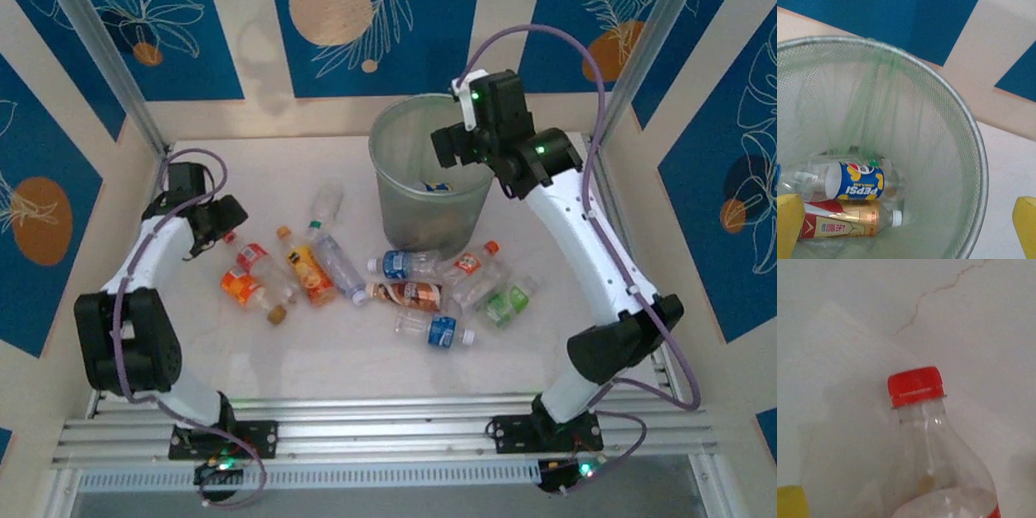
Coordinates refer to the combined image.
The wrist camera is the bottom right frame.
**Tell me how far the end effector's fingertips are from the red-capped bottle at x=941, y=512. I need it in millimeters. A rough figure will do. Format: JSON**
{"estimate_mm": 71}

